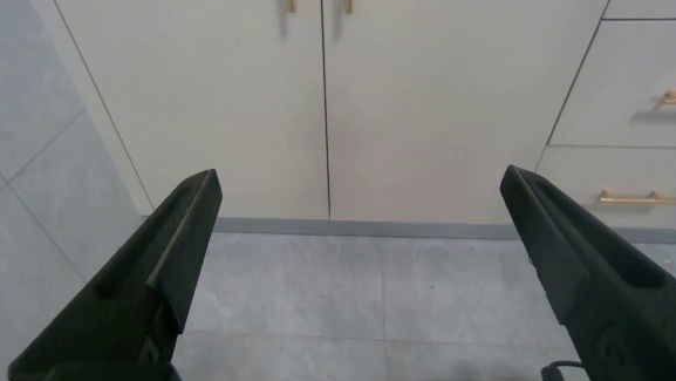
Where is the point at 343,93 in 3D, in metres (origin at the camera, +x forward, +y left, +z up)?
(0.673, -0.011, 0.170)

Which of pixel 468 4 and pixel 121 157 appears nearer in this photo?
pixel 468 4

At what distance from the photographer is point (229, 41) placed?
616mm

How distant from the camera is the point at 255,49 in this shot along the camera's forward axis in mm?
624

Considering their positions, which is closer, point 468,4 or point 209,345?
point 468,4

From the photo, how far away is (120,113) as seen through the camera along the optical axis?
0.712 m

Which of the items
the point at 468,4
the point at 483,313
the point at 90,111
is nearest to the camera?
the point at 468,4

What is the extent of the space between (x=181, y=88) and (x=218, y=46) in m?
0.113

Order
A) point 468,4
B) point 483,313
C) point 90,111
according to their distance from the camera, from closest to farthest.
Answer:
point 468,4 < point 90,111 < point 483,313

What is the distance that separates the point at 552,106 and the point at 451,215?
0.314 metres

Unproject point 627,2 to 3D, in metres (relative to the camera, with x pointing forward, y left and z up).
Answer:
(0.556, -0.423, 0.274)

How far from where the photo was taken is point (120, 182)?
32.10 inches

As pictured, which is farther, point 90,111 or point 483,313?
point 483,313

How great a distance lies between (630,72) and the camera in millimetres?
632

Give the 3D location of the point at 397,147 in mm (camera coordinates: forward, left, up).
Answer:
(750, -117, 85)

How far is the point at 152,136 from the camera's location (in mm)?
747

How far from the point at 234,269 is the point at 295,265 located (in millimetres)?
152

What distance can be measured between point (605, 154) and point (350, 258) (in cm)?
59.4

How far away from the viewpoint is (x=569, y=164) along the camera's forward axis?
0.770 meters

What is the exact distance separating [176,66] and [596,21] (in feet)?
2.202

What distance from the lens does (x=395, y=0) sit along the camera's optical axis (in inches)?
22.24

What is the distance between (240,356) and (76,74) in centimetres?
61.8

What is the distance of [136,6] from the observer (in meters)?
0.580
